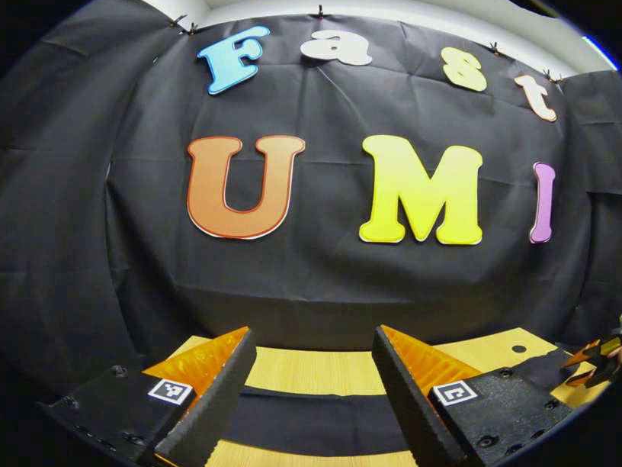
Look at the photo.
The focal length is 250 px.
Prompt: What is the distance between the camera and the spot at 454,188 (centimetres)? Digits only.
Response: 54.6

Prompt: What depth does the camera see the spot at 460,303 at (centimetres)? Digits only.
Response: 57.1

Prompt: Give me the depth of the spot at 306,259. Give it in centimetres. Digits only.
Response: 57.0

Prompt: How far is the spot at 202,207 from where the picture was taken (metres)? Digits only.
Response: 0.577

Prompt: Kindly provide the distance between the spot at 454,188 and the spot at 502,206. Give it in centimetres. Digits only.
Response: 17.4

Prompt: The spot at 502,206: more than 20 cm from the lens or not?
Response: Yes

